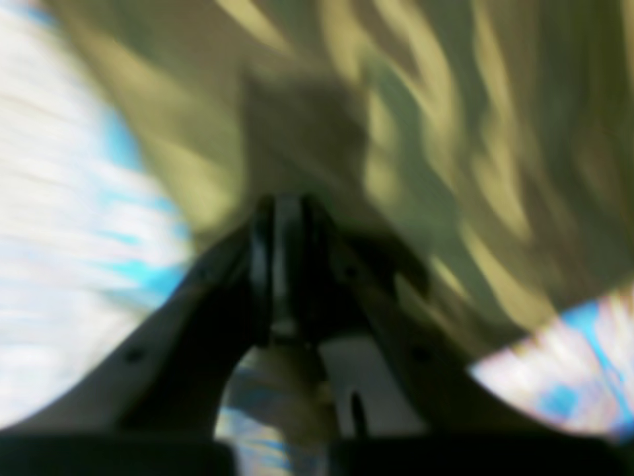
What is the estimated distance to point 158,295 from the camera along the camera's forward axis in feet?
0.501

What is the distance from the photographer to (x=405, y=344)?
68 millimetres

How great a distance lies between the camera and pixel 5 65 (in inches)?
5.54

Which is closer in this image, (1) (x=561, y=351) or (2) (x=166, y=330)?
(2) (x=166, y=330)

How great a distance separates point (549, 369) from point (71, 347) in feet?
0.689

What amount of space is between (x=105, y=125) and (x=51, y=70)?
0.104ft

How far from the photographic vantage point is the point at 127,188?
147mm

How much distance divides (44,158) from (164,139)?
56 mm

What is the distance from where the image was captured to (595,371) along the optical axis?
15.6 cm

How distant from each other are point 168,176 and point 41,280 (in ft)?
0.260

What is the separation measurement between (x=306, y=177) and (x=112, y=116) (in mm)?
85

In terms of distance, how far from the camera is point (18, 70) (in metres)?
0.141

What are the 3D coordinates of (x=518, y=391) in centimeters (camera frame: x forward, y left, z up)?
(15.3, -8.2, -6.3)

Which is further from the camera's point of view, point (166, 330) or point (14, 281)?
point (14, 281)

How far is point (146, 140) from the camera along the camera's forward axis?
0.144 metres

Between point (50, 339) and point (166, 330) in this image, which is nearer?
point (166, 330)

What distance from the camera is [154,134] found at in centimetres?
14.4

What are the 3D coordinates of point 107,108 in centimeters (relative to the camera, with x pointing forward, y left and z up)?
(14.3, 8.7, 5.4)

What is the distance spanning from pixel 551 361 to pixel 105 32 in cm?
22.6

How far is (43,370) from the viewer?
0.521 ft

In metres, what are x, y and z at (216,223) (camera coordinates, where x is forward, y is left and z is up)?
(0.144, 0.042, 0.006)
